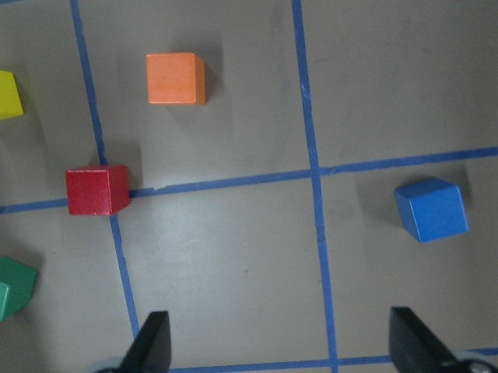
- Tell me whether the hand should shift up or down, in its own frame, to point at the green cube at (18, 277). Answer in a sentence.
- For pointing at the green cube at (18, 277), the required vertical shift in the end effector's frame is down.
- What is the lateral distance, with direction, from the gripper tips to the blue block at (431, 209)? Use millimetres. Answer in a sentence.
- Centering the tool tip on the blue block at (431, 209) calls for a sideways translation of 166 millimetres to the right.
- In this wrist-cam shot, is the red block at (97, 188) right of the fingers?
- no
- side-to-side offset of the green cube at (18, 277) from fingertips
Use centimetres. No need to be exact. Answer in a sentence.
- The side-to-side move that centers the gripper on the green cube at (18, 277) is 30 centimetres to the left.
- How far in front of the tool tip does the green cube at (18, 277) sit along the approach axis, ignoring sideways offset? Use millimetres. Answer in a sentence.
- The fingertips would draw even with the green cube at (18, 277) after a forward move of 267 millimetres.
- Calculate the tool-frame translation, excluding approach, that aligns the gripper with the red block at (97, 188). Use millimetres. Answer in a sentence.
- The sideways and vertical offset from the gripper's axis to the red block at (97, 188) is 176 millimetres to the left and 34 millimetres up.
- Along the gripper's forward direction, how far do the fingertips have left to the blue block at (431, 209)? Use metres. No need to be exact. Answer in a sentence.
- Only counting the approach direction, the blue block at (431, 209) is forward of the fingertip plane by 0.20 metres.
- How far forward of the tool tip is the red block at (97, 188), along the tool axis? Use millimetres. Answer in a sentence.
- In the gripper's forward direction, the gap from the tips to the red block at (97, 188) measures 226 millimetres.
